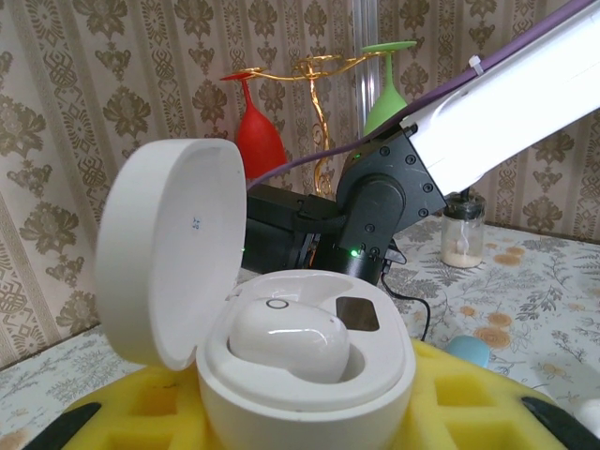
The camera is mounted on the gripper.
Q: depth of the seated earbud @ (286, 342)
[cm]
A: 5.7 cm
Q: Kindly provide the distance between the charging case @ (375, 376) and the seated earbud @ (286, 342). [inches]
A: 0.6 in
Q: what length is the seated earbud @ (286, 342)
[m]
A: 0.020 m
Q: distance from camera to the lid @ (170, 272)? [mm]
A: 66 mm
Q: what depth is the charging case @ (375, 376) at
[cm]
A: 5.5 cm
